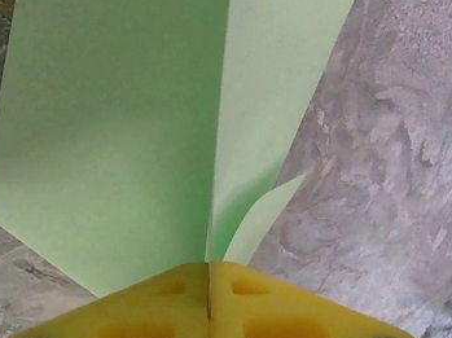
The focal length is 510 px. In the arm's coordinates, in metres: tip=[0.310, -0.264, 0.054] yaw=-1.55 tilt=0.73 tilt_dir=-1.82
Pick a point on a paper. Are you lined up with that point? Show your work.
Paper: at (150, 108)
Spot straight below the gripper: (105, 186)
Gap right in the image ≈ 0.013 m
Gap up in the image ≈ 0.017 m
Image right, in the arm's axes = (cos(yaw), sin(yaw)) = (cos(-1.55), sin(-1.55)) = (0.021, -1.000)
Image up, in the arm's axes = (-sin(yaw), cos(yaw)) = (1.000, 0.021)
Move = gap right · image right + gap up · image up = 0.013 · (0.021, -1.000) + 0.017 · (1.000, 0.021) = (0.017, -0.013) m
Target = tip + move = (0.310, -0.264) + (0.017, -0.013) = (0.327, -0.277) m
Length of the move = √(0.017² + (-0.013)²) = 0.021 m
Lined up (within 0.02 m)? 0.021 ≥ 0.02, so no
